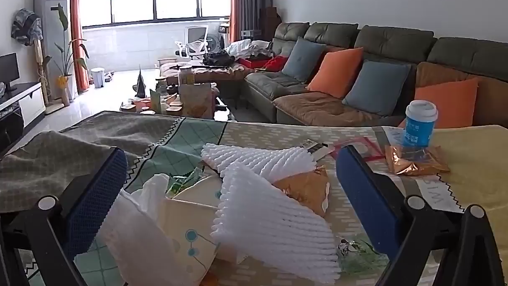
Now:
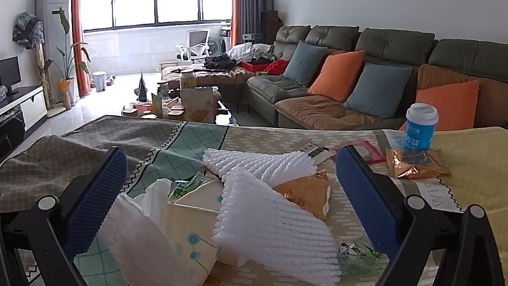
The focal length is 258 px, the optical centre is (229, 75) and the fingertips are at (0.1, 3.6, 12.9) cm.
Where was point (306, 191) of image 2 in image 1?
[305, 187]
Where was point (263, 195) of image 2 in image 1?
[262, 191]
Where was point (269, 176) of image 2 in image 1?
[268, 171]
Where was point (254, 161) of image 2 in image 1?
[253, 157]
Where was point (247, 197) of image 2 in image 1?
[245, 193]
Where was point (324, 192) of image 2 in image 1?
[323, 188]
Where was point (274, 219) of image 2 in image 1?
[273, 215]
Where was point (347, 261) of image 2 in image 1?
[346, 258]
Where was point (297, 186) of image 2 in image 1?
[296, 182]
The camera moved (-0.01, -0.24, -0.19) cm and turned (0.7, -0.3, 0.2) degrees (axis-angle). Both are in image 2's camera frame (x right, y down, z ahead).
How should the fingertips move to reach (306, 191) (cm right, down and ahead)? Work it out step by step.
Same point in image 1: (305, 187)
Lens distortion: too large to triangulate
Depth by eye ≈ 25.0 cm
Right of the camera ≈ 8.3 cm
Down from the camera ≈ 12.4 cm
From the fingertips = (right, down, depth) - fingertips = (8.3, 12.4, 25.0) - (0.1, 3.6, 12.9) = (8.2, 8.8, 12.1) cm
Would the fingertips close on that exact spot? no
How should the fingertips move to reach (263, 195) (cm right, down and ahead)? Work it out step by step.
Same point in image 1: (262, 191)
Lens distortion: too large to triangulate
Depth by eye ≈ 16.2 cm
Right of the camera ≈ 2.3 cm
Down from the camera ≈ 8.2 cm
From the fingertips = (right, down, depth) - fingertips = (2.3, 8.2, 16.2) - (0.1, 3.6, 12.9) = (2.2, 4.6, 3.3) cm
Would the fingertips close on that exact spot? no
